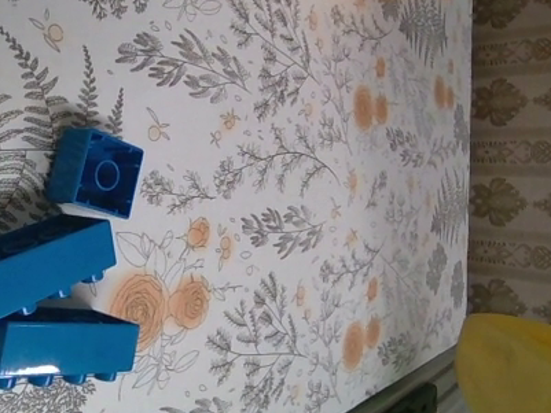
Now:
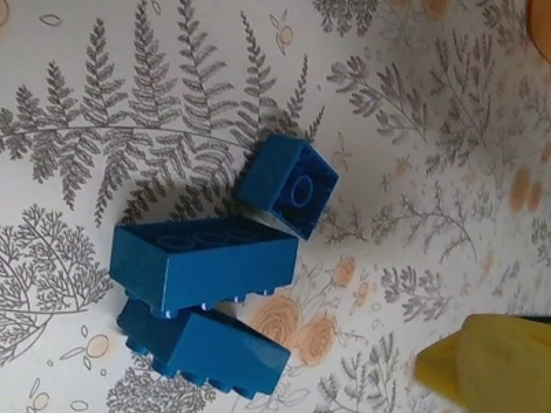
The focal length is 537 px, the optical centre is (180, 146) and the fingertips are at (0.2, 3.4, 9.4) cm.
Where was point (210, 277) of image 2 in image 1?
[18, 283]
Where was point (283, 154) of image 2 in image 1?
[75, 146]
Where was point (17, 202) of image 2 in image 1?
out of view
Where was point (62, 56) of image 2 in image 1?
out of view
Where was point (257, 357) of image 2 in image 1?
[102, 341]
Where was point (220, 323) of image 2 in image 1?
[43, 322]
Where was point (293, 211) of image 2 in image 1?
[104, 196]
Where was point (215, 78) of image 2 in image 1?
out of view
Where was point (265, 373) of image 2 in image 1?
[118, 353]
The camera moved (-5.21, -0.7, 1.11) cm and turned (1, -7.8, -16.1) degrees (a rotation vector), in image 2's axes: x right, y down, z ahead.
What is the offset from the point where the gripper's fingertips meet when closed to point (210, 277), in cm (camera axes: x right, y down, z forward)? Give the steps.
Same point in image 1: (18, 283)
Lens distortion: small
With the camera's turn undone = (18, 283) rotated by (-1, 7.8, 16.1) degrees = (62, 249)
Shift in x = 62 − 210 = -148 px
Pixels from centre = 62 − 180 = -118 px
Depth = (focal length × move right − pixels from centre × move ahead) / shift = (537 × (-5.21) − (-118) × 1.11) / (-148) = (-2797.77 − (-130.98)) / (-148) = -2666.79 / (-148) = 18.0 cm
Right of the camera = (x − centre x) × depth / focal length = (210 − 180) × 18.0 / 537 = 1.0 cm
Down from the camera = (y − centre y) × depth / focal length = (277 − 146) × 18.0 / 537 = 4.4 cm
Offset = (right, down, depth) − fingertips = (1.0, 4.4, 18.0) − (0.2, 3.4, 9.4) = (0.8, 1.0, 8.6) cm
Between the fingers? no
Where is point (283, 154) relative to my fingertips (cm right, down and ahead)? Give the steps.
Same point in image 1: (75, 146)
Lens distortion: small
With the camera's turn undone = (75, 146) rotated by (-1, 7.8, 16.1) degrees = (151, 137)
Shift in x = 151 − 283 = -132 px
Pixels from centre = 151 − 180 = -29 px
Depth = (focal length × move right − pixels from centre × move ahead) / shift = (537 × (-5.21) − (-29) × 1.11) / (-132) = (-2797.77 − (-32.19)) / (-132) = -2765.58 / (-132) = 21.0 cm
Right of the camera = (x − centre x) × depth / focal length = (283 − 180) × 21.0 / 537 = 4.0 cm
Down from the camera = (y − centre y) × depth / focal length = (154 − 146) × 21.0 / 537 = 0.3 cm
Offset = (right, down, depth) − fingertips = (4.0, 0.3, 21.0) − (0.2, 3.4, 9.4) = (3.8, -3.1, 11.6) cm
Between the fingers? no
